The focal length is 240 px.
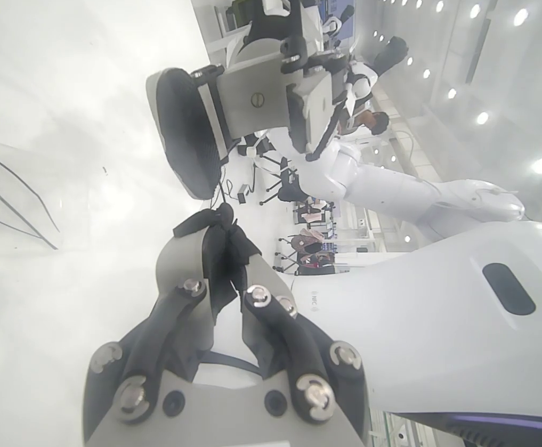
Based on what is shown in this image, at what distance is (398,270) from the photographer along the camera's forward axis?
0.414 metres

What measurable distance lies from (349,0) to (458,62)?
2307mm

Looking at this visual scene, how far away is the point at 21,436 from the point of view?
0.179m

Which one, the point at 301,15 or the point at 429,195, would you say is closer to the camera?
the point at 301,15

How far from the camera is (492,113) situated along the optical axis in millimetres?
4613

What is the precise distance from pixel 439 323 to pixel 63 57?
0.564 m

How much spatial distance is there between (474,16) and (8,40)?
6.536 m

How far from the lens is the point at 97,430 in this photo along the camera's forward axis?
48mm

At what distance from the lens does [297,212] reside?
485.6cm

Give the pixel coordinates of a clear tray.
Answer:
(35, 167)

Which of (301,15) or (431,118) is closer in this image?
(301,15)

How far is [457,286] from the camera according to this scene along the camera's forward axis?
1.156ft

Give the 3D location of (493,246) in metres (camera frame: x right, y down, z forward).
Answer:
(0.284, 0.033, 0.369)

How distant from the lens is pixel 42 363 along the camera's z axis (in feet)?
0.666

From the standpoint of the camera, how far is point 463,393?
0.295m

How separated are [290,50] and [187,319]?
0.145 meters

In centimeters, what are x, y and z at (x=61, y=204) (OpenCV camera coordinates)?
(-24.2, -2.2, 23.7)

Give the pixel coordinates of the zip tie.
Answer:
(223, 196)

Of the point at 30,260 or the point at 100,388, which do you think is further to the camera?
the point at 30,260
